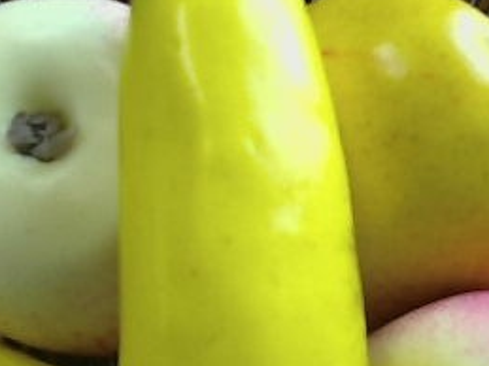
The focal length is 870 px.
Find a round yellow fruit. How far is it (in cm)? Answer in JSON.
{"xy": [469, 138], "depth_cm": 16.6}
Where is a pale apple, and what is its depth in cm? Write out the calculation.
Pixel: (6, 112)
Edge pixels: (0, 332), (11, 2)
Size in pixels = sqrt((11 - 0)**2 + (332 - 2)**2) = 330 px
Real size ~ 6.9 cm
Distance from the camera = focal length * real size / size in pixels = 870 * 6.9 / 330 = 18.2 cm
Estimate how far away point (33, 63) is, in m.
0.176
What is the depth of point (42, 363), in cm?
19.0
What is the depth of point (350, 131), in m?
0.167
